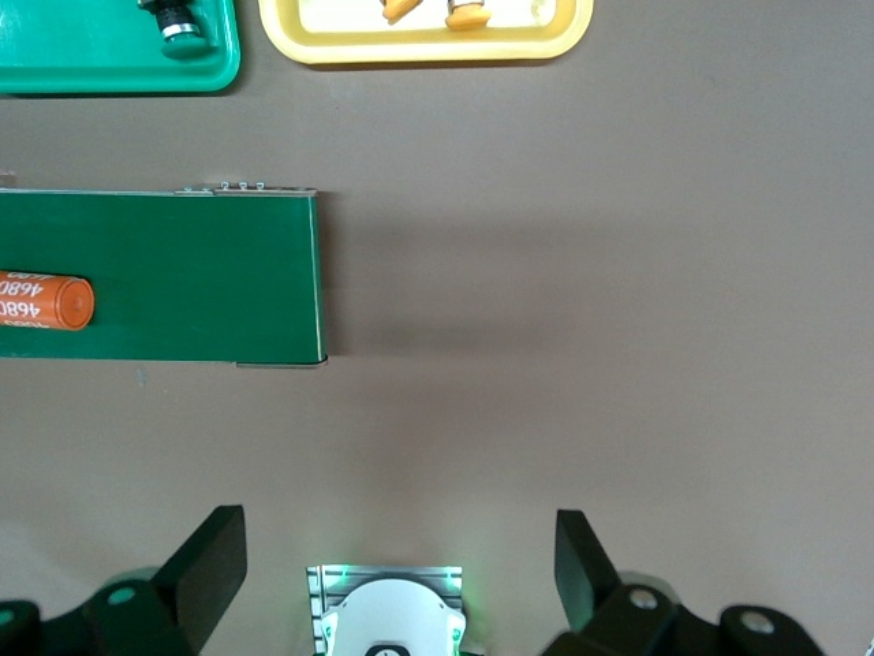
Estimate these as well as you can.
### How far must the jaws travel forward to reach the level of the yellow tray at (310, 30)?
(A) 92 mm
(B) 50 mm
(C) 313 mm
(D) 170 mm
(C)

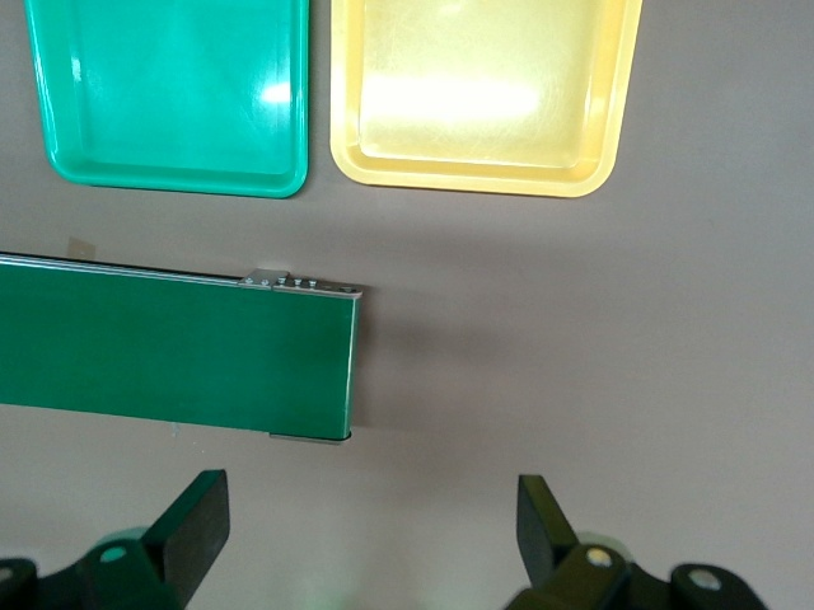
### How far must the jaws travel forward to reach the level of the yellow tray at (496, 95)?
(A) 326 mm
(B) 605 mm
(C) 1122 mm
(A)

